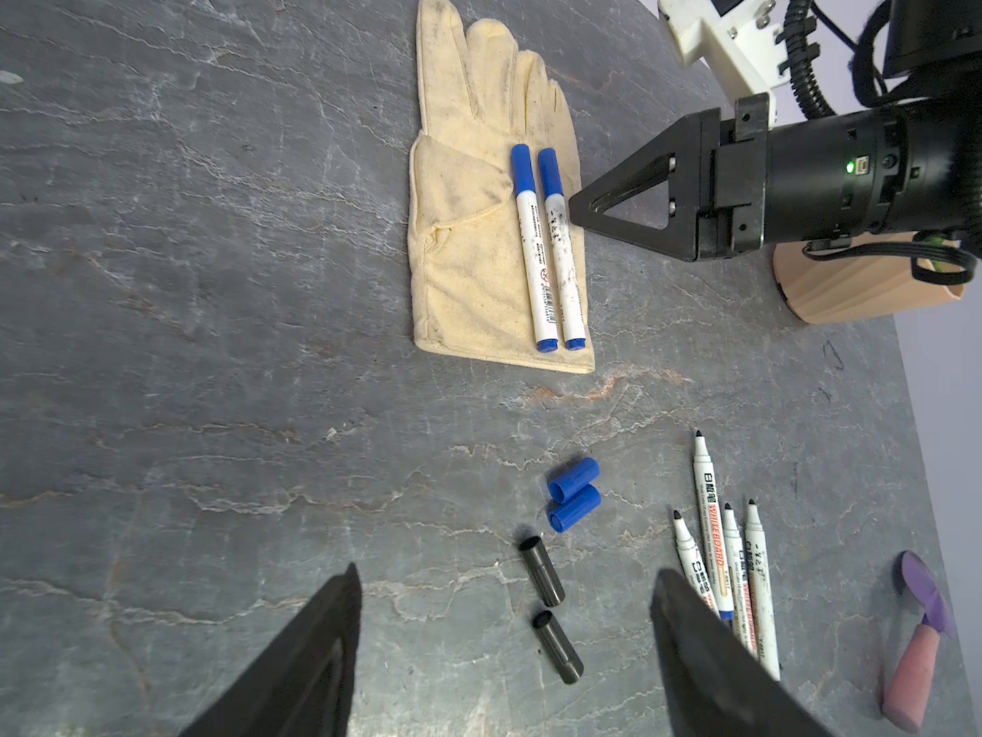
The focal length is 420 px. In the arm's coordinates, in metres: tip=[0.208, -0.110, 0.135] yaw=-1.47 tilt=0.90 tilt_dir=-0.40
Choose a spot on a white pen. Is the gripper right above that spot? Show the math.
White pen: at (756, 541)
Where the gripper would land: (355, 549)
Offset right in the image ≈ 0.311 m
Offset up in the image ≈ -0.012 m
Image right, in the arm's axes = (cos(yaw), sin(yaw)) = (cos(-1.47), sin(-1.47)) = (0.101, -0.995)
Image up, in the arm's axes = (-sin(yaw), cos(yaw)) = (0.995, 0.101)
Move = offset right × image right + offset up × image up = 0.311 × (0.101, -0.995) + (-0.012) × (0.995, 0.101) = (0.019, -0.311) m
Target = tip + move = (0.208, -0.110) + (0.019, -0.311) = (0.227, -0.421) m
Distance to move = √(0.019² + (-0.311)²) = 0.312 m
Lined up (within 0.02 m)? 0.312 ≥ 0.02, so no
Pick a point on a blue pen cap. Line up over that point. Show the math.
Blue pen cap: at (588, 500)
Where the gripper would land: (355, 549)
Offset right in the image ≈ 0.135 m
Offset up in the image ≈ 0.020 m
Image right, in the arm's axes = (cos(yaw), sin(yaw)) = (cos(-1.47), sin(-1.47)) = (0.101, -0.995)
Image up, in the arm's axes = (-sin(yaw), cos(yaw)) = (0.995, 0.101)
Move = offset right × image right + offset up × image up = 0.135 × (0.101, -0.995) + 0.020 × (0.995, 0.101) = (0.034, -0.132) m
Target = tip + move = (0.208, -0.110) + (0.034, -0.132) = (0.242, -0.242) m
Distance to move = √(0.034² + (-0.132)²) = 0.136 m
Lined up already (within 0.02 m)? 0.136 ≥ 0.02, so no
